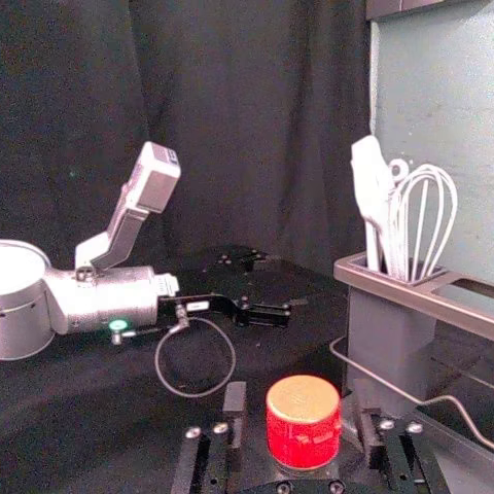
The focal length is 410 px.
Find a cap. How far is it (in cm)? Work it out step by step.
Location: (304, 422)
Edge pixels: (303, 375), (303, 470)
Apparent size = 470 - 375 = 95 px
Physical size ≈ 3.2 cm
Distance = focal length * physical size / apparent size = 410 * 3.2 / 95 = 13.8 cm
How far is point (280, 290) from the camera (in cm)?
68.1
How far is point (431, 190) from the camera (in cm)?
86.0
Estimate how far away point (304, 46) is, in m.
0.843
